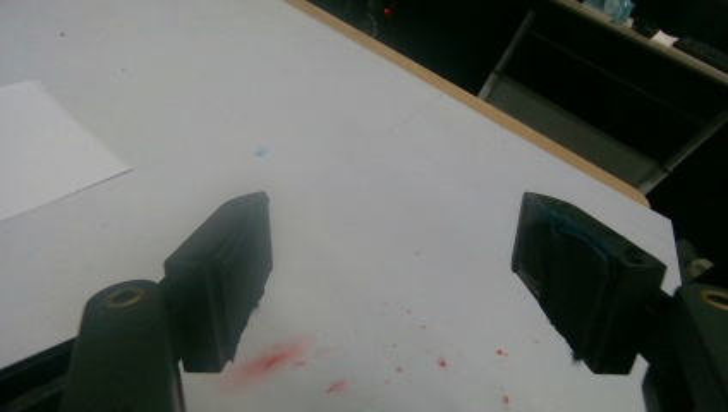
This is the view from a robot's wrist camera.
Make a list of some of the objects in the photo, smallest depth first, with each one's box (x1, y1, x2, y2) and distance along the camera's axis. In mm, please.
1. white paper sheet: [0, 82, 130, 221]; 205 mm
2. dark desk: [500, 0, 728, 173]; 1289 mm

